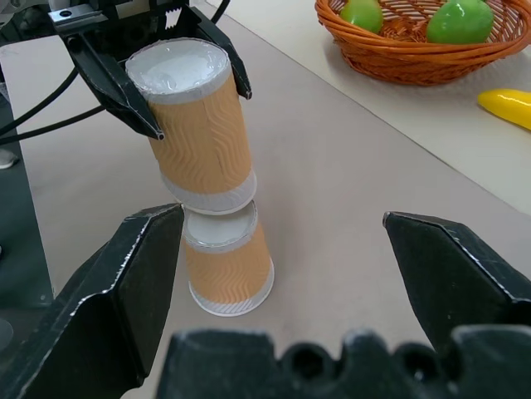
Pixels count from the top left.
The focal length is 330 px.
(1) For a two-finger grasp, how wide is the top cup?
Solution: roughly 51 millimeters
(2) Next: overall length of the top cup.
Solution: roughly 98 millimeters
